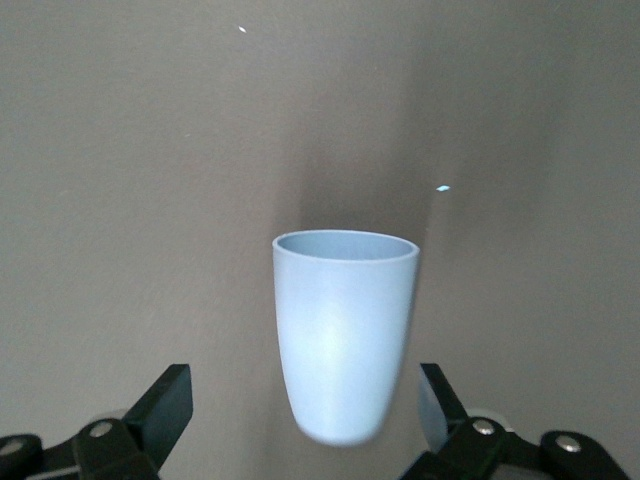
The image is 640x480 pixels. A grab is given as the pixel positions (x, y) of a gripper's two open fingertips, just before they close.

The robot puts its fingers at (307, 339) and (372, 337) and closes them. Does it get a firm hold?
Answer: No

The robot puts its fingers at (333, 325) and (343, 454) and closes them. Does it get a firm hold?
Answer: No

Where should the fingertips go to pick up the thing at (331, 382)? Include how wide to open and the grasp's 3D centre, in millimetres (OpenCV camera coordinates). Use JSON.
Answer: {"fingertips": [[259, 342], [418, 334]], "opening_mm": 90, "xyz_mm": [10, 54, 217]}

